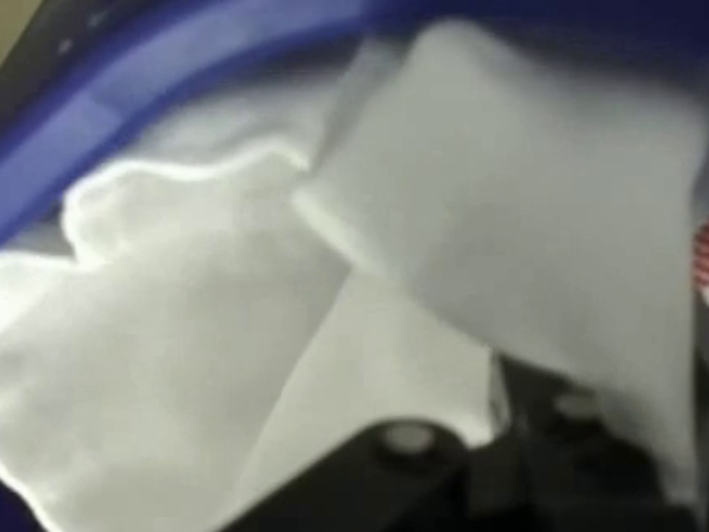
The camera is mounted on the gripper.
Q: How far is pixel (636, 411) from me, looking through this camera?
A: It's about 13.1 cm away.
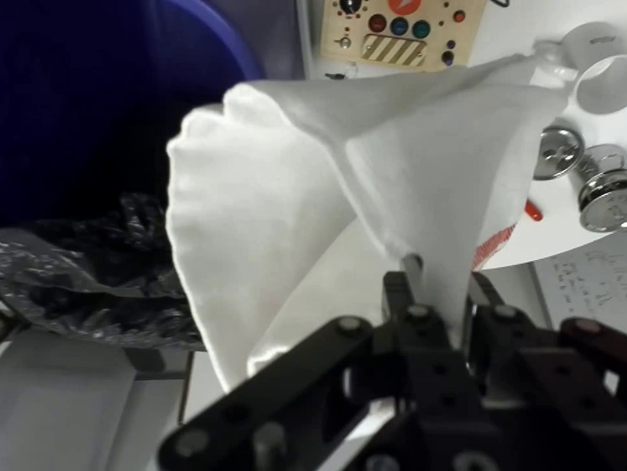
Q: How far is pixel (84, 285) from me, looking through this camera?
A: It's about 37.9 cm away.
